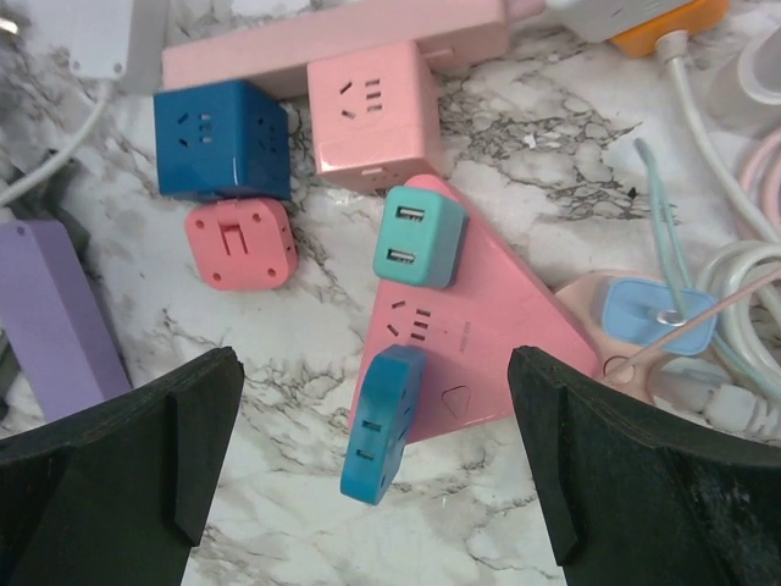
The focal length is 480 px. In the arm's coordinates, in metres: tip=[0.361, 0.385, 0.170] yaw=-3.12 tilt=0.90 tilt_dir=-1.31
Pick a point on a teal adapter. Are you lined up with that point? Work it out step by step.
Teal adapter: pixel (424, 225)
Where the gripper would land, going straight down: (435, 334)
Offset right in the image ≈ 0.005 m (measured in the arm's xy plane; from this camera angle, the point appears left of the landing spot)
Offset up in the image ≈ 0.048 m
Image right, in the arm's axes = (cos(yaw), sin(yaw)) = (cos(-3.12), sin(-3.12)) = (-1.000, -0.022)
Image up, in the arm's axes = (-sin(yaw), cos(yaw)) = (0.022, -1.000)
Move = offset right × image right + offset up × image up = 0.005 × (-1.000, -0.022) + 0.048 × (0.022, -1.000) = (-0.004, -0.048) m
Goal = tip + move = (0.361, 0.385) + (-0.004, -0.048) = (0.357, 0.337) m
Distance to move = √((-0.004)² + (-0.048)²) = 0.048 m
Lined up (within 0.02 m)? 0.048 ≥ 0.02, so no
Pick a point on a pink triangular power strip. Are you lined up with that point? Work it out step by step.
Pink triangular power strip: pixel (497, 308)
Where the gripper would land, going straight down: (435, 334)
Offset right in the image ≈ 0.030 m
Offset up in the image ≈ 0.013 m
Image right, in the arm's axes = (cos(yaw), sin(yaw)) = (cos(-3.12), sin(-3.12)) = (-1.000, -0.022)
Image up, in the arm's axes = (-sin(yaw), cos(yaw)) = (0.022, -1.000)
Move = offset right × image right + offset up × image up = 0.030 × (-1.000, -0.022) + 0.013 × (0.022, -1.000) = (-0.030, -0.014) m
Goal = tip + move = (0.361, 0.385) + (-0.030, -0.014) = (0.331, 0.371) m
Distance to move = √((-0.030)² + (-0.014)²) = 0.033 m
Lined up (within 0.02 m)? 0.033 ≥ 0.02, so no
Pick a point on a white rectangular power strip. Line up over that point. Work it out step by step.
White rectangular power strip: pixel (117, 42)
Where the gripper would land, going straight down: (435, 334)
Offset right in the image ≈ -0.216 m
Offset up in the image ≈ 0.190 m
Image right, in the arm's axes = (cos(yaw), sin(yaw)) = (cos(-3.12), sin(-3.12)) = (-1.000, -0.022)
Image up, in the arm's axes = (-sin(yaw), cos(yaw)) = (0.022, -1.000)
Move = offset right × image right + offset up × image up = -0.216 × (-1.000, -0.022) + 0.190 × (0.022, -1.000) = (0.220, -0.185) m
Goal = tip + move = (0.361, 0.385) + (0.220, -0.185) = (0.581, 0.200) m
Distance to move = √(0.220² + (-0.185)²) = 0.287 m
Lined up to begin with (within 0.02 m)? 0.287 ≥ 0.02, so no
